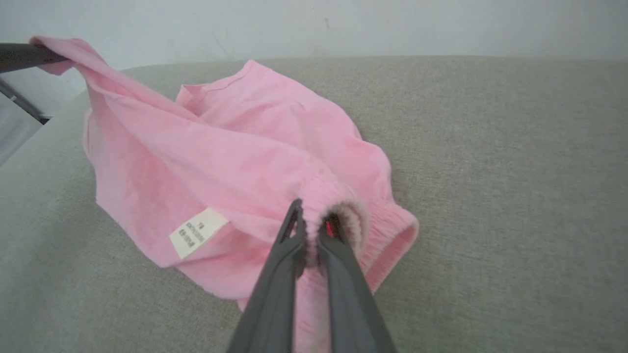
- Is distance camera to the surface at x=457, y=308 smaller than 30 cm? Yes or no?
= yes
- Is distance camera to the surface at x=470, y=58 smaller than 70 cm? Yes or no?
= yes
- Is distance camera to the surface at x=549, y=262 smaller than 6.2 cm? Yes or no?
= no
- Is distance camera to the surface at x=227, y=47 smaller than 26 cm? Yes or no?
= no
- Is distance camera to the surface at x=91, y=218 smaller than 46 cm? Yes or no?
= yes
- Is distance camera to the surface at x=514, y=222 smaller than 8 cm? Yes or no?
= no
